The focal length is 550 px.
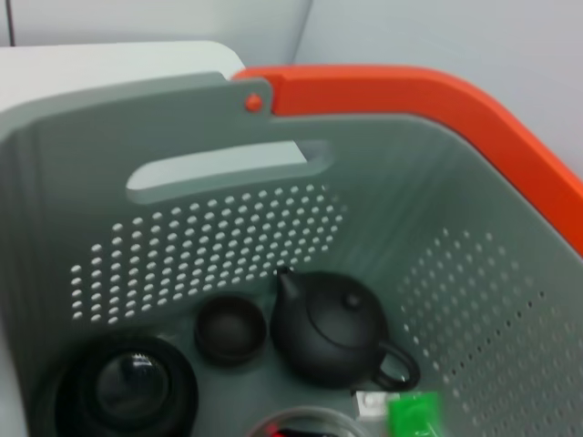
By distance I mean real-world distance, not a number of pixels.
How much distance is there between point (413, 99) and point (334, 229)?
10.9 centimetres

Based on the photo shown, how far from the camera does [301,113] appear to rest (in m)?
0.273

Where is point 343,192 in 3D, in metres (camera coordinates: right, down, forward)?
(0.029, -0.017, 0.340)

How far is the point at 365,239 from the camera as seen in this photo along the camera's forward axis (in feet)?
1.248

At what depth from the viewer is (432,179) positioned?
33.1cm

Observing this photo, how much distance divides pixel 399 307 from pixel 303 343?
3.16 inches

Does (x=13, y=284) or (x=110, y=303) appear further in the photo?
(x=110, y=303)

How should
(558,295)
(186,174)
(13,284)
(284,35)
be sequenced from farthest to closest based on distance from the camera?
(284,35) → (186,174) → (558,295) → (13,284)

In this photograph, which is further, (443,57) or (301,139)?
(443,57)

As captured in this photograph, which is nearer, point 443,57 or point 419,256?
point 419,256

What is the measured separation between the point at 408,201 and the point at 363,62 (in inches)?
10.81

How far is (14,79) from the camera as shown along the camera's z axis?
1.598 ft

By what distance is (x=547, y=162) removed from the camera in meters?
0.270

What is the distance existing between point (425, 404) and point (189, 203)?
0.696 feet

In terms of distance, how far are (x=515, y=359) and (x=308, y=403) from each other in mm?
131

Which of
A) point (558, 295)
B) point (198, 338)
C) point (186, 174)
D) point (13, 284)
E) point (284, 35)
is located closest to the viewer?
point (13, 284)

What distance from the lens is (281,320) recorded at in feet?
1.171

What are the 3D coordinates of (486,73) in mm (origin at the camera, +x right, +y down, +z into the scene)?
(156, -121, 456)

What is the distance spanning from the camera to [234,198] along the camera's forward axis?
0.301m

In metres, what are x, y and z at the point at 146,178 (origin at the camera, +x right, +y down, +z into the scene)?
(-0.123, -0.034, 0.449)

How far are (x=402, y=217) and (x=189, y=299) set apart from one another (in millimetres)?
148

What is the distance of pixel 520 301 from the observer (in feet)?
0.984

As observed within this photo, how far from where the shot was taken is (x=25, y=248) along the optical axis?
0.231 meters
